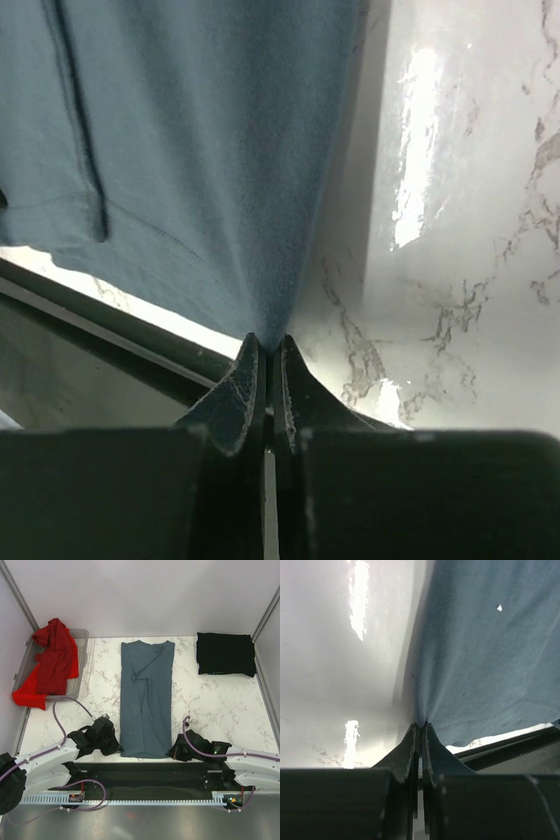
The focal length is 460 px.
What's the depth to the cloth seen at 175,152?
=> 15.7 cm
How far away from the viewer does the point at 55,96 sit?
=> 18.8 cm
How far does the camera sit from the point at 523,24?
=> 9.3 cm
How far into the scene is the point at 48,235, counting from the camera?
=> 22.7 cm
